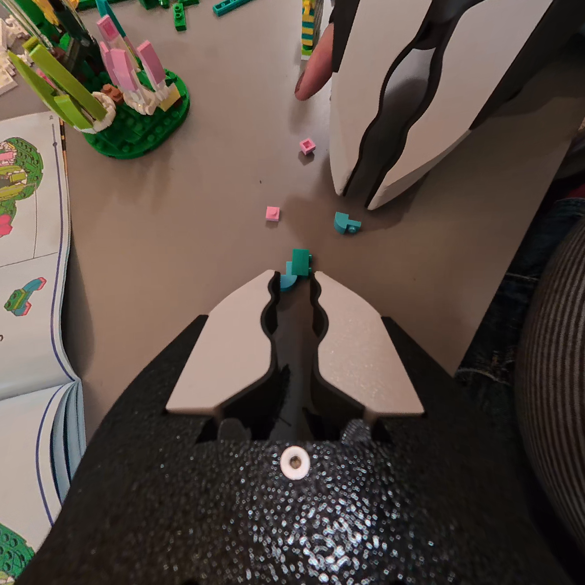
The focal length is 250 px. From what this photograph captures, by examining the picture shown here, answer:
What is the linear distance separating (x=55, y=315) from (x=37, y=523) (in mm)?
94

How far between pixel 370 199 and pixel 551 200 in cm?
22.8

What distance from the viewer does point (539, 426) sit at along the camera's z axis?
15.2 centimetres

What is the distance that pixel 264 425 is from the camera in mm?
130

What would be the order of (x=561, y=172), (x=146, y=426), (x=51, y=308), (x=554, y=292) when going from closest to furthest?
(x=146, y=426)
(x=51, y=308)
(x=554, y=292)
(x=561, y=172)

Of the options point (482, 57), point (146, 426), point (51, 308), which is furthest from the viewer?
point (51, 308)

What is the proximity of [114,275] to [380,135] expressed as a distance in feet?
0.643

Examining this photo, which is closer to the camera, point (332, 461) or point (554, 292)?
point (332, 461)

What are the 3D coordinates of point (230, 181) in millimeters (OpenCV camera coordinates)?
(-41, -74, 163)

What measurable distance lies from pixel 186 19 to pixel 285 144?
0.469 feet

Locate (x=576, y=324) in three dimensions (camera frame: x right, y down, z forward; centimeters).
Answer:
(16.9, 1.9, 14.6)

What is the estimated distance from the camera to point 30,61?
0.185m

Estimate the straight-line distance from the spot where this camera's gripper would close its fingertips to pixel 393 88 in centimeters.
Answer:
15.9

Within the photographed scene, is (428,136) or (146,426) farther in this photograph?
(428,136)

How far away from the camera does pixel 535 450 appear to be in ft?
0.508

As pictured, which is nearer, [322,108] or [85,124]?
[85,124]

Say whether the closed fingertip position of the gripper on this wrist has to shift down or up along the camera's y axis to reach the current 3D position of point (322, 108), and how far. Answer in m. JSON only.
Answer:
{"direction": "up", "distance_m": 0.121}

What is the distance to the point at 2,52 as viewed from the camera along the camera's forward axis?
184 mm

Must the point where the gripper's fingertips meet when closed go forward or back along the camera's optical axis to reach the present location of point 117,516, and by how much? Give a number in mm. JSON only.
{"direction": "back", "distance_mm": 102}

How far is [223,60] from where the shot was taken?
18.6cm

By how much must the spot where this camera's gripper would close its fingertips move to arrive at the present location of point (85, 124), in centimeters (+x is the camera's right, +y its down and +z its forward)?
(-12.3, -9.0, 0.2)

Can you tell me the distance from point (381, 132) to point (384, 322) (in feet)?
0.478

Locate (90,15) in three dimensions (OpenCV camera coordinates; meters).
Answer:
(-0.163, -0.224, 0.198)

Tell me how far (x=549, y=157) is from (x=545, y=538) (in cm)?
24.8

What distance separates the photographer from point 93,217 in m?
0.158

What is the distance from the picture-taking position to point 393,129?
0.169 m

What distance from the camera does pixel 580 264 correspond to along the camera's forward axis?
16.0 cm
